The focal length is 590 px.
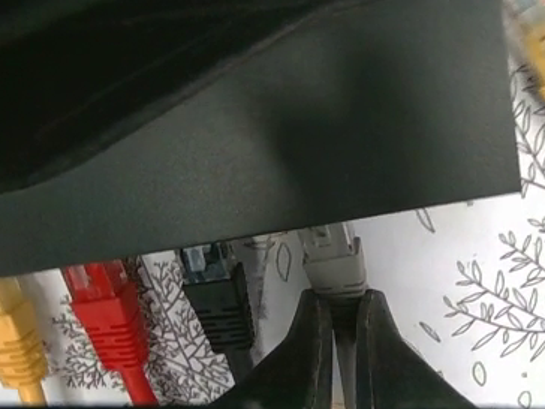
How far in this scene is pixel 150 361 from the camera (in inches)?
6.73

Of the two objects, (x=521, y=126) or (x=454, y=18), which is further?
(x=521, y=126)

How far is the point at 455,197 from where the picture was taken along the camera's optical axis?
0.113 meters

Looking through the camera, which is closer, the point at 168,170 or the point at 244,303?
the point at 168,170

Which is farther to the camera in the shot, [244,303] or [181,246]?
[244,303]

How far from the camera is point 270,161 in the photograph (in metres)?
0.116

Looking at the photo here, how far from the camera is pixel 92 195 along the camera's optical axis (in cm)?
12.6

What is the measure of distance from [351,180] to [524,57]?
48 millimetres

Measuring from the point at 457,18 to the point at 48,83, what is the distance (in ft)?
0.232

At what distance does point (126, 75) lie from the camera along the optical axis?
0.069 metres

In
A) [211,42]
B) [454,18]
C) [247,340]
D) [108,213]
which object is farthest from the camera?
[247,340]

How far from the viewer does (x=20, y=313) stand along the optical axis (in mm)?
157

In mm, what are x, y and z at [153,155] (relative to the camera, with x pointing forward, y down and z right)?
(121, -10, -23)

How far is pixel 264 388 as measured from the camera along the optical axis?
85 mm

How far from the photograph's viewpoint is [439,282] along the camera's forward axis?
0.146 m

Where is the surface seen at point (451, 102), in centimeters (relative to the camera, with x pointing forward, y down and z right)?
(10.7, -1.9, 3.3)

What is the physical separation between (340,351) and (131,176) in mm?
56

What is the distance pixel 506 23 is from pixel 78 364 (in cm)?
14.6

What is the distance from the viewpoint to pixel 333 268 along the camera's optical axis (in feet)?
0.440

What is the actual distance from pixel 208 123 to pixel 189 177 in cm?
1.2

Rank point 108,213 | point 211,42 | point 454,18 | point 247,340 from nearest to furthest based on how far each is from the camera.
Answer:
point 211,42, point 454,18, point 108,213, point 247,340

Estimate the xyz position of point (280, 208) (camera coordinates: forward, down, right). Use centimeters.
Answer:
(11.9, 0.1, 0.2)

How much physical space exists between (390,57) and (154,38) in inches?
1.98
